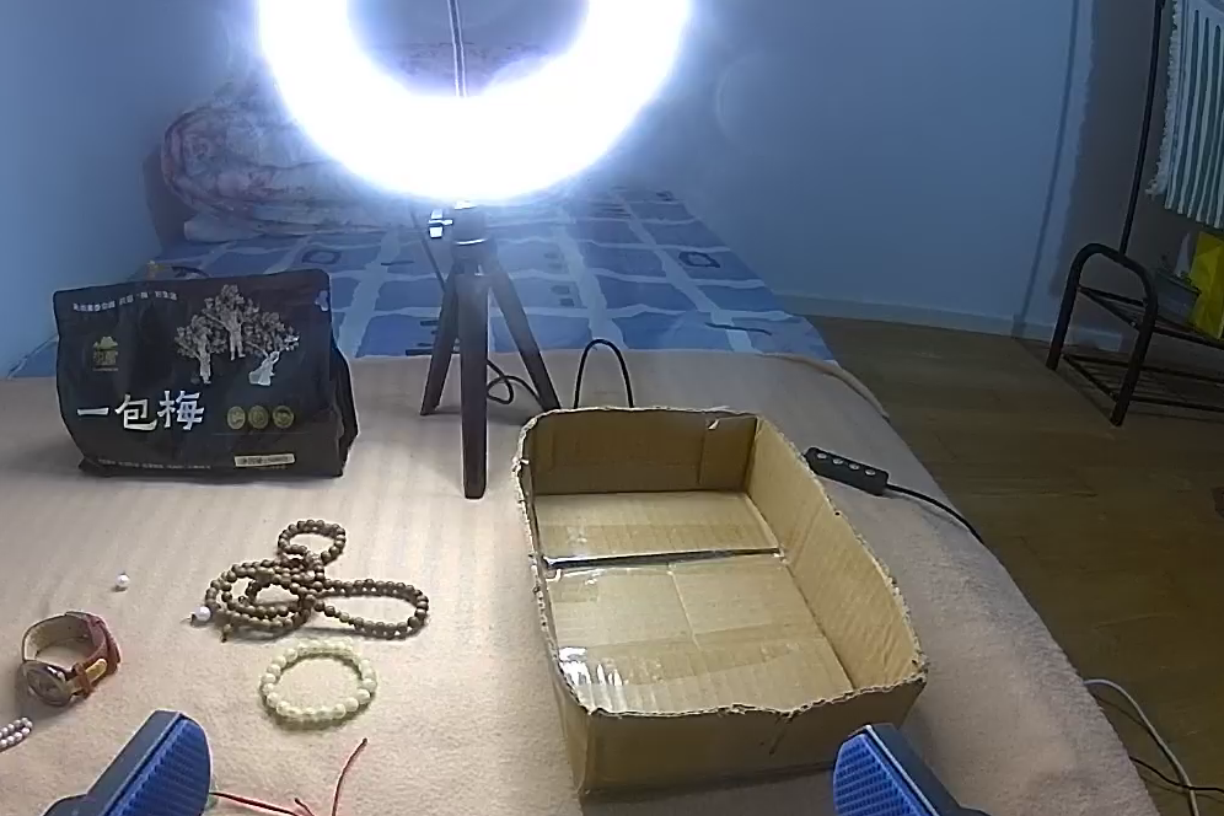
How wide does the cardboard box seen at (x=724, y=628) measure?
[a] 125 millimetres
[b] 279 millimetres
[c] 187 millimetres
c
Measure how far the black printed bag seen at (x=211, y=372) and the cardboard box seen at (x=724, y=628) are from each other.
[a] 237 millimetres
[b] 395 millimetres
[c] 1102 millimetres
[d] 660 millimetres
b
